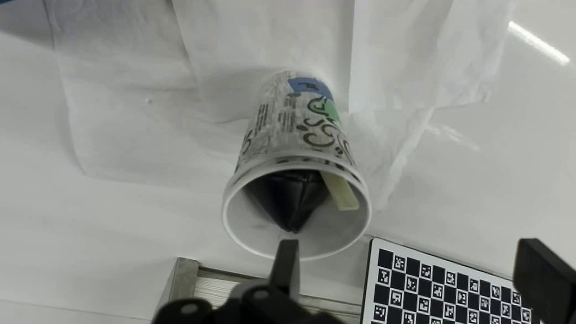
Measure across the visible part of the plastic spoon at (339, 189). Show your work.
Actual size ≈ 2.4 cm
Edge pixels: (330, 173), (351, 210)
Size in the image = √((351 - 330)² + (210 - 173)²) = 43 px
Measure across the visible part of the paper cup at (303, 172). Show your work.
Actual size ≈ 8.4 cm
Edge pixels: (240, 149), (369, 196)
Size in the image = √((369 - 240)² + (196 - 149)²) = 137 px
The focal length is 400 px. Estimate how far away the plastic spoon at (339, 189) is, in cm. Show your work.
Depth = focal length · actual size / size in the image = 400 · 2.4 / 43 = 22.3 cm
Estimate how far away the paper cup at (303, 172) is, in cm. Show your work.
Depth = focal length · actual size / size in the image = 400 · 8.4 / 137 = 24.5 cm
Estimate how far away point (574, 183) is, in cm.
42.9
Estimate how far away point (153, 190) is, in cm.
38.5
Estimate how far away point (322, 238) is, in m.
0.267
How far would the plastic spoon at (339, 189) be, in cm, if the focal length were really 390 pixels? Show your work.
Depth = focal length · actual size / size in the image = 390 · 2.4 / 43 = 21.8 cm
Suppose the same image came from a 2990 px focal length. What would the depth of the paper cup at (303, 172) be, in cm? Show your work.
Depth = focal length · actual size / size in the image = 2990 · 8.4 / 137 = 183.3 cm
